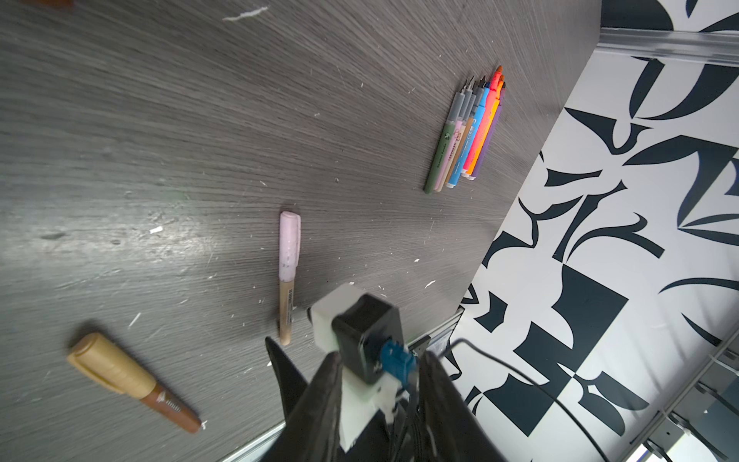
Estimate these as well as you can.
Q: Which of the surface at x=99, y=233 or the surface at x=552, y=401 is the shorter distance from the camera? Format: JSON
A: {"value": "surface at x=99, y=233"}
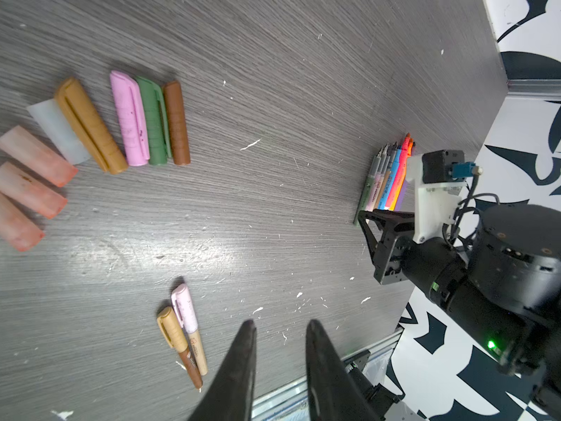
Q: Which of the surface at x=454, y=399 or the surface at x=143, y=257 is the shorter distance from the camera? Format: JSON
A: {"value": "surface at x=143, y=257"}
